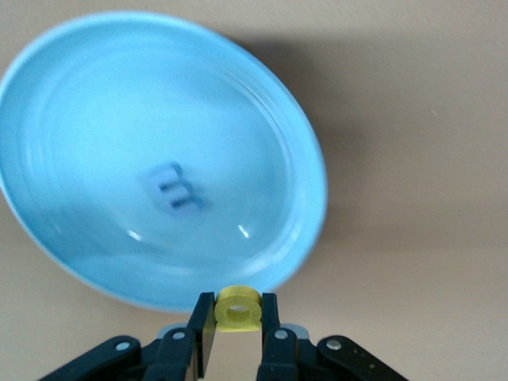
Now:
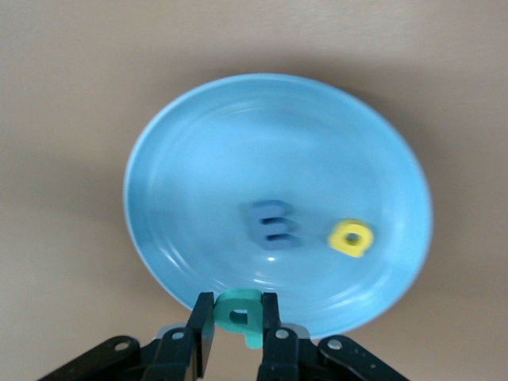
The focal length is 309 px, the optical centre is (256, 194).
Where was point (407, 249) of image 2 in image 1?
[306, 190]
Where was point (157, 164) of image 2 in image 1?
[36, 148]
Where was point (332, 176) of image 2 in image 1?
[217, 129]
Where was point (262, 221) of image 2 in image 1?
[162, 189]
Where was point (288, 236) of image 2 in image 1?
[193, 200]
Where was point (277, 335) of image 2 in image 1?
on the gripper
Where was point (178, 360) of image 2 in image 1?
on the gripper
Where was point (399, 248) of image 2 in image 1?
[299, 190]
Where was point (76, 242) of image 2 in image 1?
out of view
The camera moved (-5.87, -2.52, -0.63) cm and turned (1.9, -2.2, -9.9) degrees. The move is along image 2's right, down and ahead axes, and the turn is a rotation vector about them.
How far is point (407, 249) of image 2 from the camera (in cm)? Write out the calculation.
Match in image 1: (306, 190)
Lens distortion: small
Without the rotation = (306, 190) rotated by (-1.9, 2.2, 9.9) degrees = (317, 210)
Shift in x = 317 − 407 = -90 px
Pixels from centre = 317 − 256 = 61 px
Depth = (focal length × move right − pixels from centre × move ahead) ÷ shift = (309 × (-5.87) − 61 × (-0.63)) ÷ (-90) = (-1813.83 − (-38.43)) ÷ (-90) = -1775.4 ÷ (-90) = 19.7 cm
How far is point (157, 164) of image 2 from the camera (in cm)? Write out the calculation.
Match in image 1: (36, 148)
Lens distortion: small
Without the rotation = (36, 148) rotated by (-1.9, 2.2, 9.9) degrees = (64, 125)
Shift in x = 64 − 157 = -93 px
Pixels from centre = 64 − 256 = -192 px
Depth = (focal length × move right − pixels from centre × move ahead) ÷ shift = (309 × (-5.87) − (-192) × (-0.63)) ÷ (-93) = (-1813.83 − 120.96) ÷ (-93) = -1934.79 ÷ (-93) = 20.8 cm
